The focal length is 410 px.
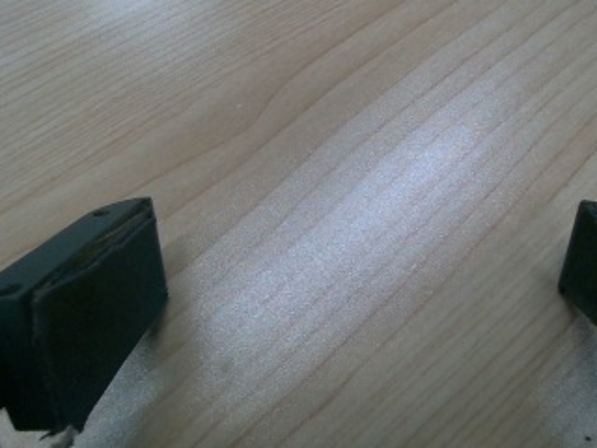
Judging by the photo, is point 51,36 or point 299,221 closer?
point 299,221

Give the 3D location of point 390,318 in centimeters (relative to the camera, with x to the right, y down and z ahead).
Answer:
(2.2, 2.2, 9.5)

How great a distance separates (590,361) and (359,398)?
0.06 meters

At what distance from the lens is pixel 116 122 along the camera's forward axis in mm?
120

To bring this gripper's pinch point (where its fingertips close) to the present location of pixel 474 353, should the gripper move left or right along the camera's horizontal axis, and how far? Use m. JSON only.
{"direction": "right", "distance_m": 0.021}

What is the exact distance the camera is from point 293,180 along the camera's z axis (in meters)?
0.11

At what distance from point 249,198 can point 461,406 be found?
7.1 cm

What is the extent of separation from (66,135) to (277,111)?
0.06m

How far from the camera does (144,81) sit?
0.12 metres

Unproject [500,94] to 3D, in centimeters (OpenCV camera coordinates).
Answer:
(6.1, -3.9, 11.6)

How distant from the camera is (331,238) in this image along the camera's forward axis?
0.337 ft

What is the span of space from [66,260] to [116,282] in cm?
1.1

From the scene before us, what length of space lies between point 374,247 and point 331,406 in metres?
0.04

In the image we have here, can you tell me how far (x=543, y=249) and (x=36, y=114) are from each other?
14.4 cm

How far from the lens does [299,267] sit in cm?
10.1

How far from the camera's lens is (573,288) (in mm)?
82

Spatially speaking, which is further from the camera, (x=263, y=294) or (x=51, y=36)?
(x=51, y=36)

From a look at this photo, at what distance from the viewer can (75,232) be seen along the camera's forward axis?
0.07 metres

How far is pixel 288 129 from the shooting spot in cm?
11.5

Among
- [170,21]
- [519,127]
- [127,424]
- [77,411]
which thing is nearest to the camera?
[77,411]

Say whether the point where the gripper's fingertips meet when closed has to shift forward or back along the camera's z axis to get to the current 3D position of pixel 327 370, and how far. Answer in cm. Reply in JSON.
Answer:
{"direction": "back", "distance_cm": 1.9}

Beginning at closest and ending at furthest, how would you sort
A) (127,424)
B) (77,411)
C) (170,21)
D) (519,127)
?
1. (77,411)
2. (127,424)
3. (519,127)
4. (170,21)

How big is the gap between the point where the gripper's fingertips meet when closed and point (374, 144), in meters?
0.02

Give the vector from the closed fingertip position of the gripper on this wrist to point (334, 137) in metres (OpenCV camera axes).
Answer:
(-0.010, -0.026, 0.003)

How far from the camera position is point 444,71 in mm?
120

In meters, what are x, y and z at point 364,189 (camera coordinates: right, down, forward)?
(0.018, -0.009, 0.107)

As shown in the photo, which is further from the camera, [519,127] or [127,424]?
[519,127]
